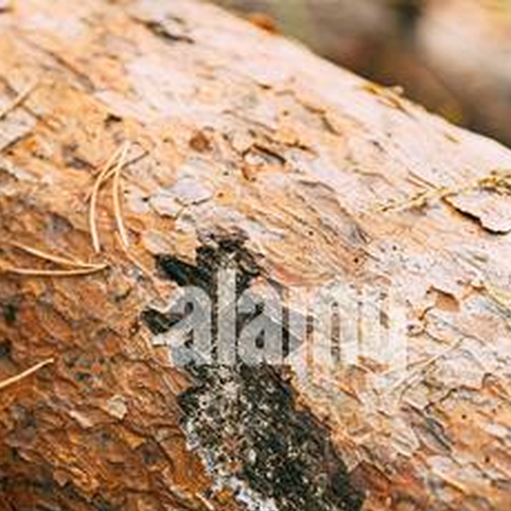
### Work out how far the pine needle near <96, 194> is from the camera's viewpoint. [cm] No need to be exact. Answer in JSON.
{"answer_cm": 61}

### For this image, determine the depth of the surface at <432, 365>. [cm] No need to be exact. Answer in JSON.
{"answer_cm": 56}

### What distance separates the surface at <58, 492> from the camera? [cm] No need to be exact. Answer in JSON.
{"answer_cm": 59}

